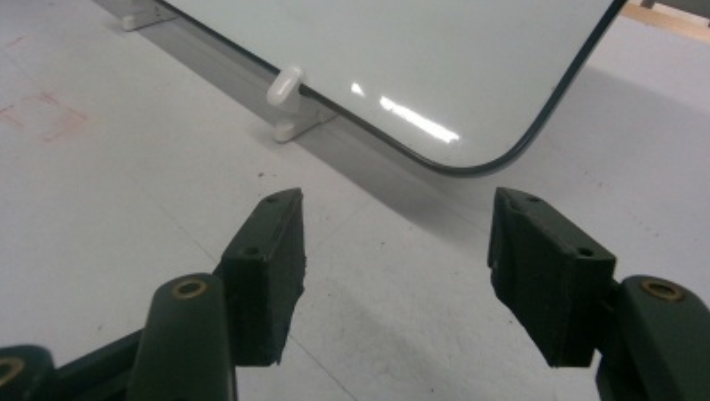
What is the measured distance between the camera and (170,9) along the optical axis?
243mm

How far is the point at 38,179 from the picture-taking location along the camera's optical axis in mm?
188

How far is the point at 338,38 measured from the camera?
18.8 cm

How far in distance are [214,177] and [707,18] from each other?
1979mm

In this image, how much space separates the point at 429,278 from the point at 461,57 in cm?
9.4

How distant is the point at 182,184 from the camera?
0.624 feet

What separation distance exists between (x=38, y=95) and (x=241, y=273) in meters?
0.239

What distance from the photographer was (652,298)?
62mm

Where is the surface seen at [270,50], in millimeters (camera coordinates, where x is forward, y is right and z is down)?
(204, -44, -79)

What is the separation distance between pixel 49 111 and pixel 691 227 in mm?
345

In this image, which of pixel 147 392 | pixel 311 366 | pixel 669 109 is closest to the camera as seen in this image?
pixel 147 392

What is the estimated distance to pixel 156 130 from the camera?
213 millimetres

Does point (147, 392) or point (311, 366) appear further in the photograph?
point (311, 366)

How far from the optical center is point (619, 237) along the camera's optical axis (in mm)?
180

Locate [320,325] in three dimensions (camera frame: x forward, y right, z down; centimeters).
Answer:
(14.8, -1.3, 4.7)

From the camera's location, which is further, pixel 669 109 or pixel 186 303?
pixel 669 109

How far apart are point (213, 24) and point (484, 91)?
6.35 inches

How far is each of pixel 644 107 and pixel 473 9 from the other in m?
0.167

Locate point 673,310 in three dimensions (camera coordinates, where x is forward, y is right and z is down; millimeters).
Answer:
(59, 50, 17)

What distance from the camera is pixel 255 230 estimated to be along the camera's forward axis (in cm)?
8.0

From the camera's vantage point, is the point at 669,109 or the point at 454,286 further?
the point at 669,109

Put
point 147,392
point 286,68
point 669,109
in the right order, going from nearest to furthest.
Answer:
point 147,392 → point 286,68 → point 669,109

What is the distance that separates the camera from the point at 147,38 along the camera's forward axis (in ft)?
0.897
